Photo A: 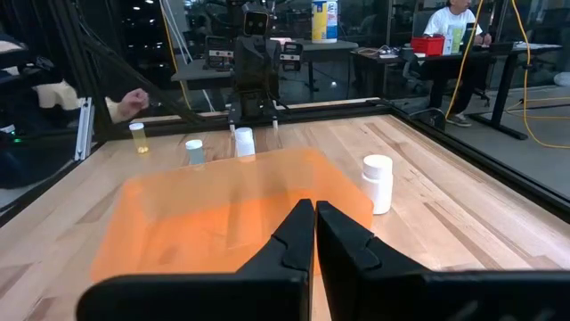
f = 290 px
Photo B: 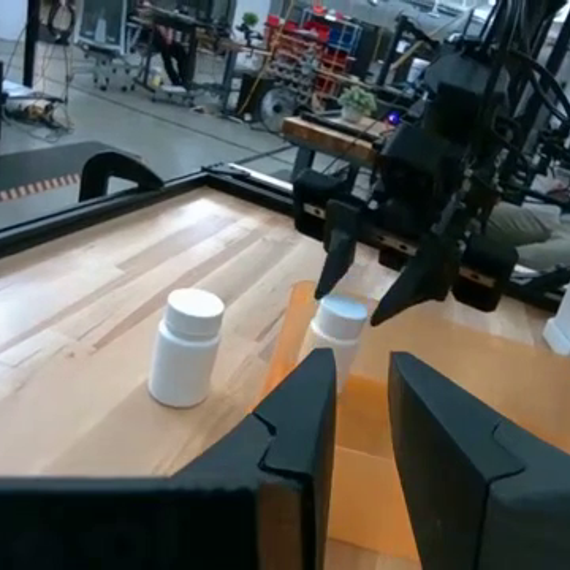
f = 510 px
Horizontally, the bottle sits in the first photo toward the right.
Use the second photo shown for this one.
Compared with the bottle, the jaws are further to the right in the image.
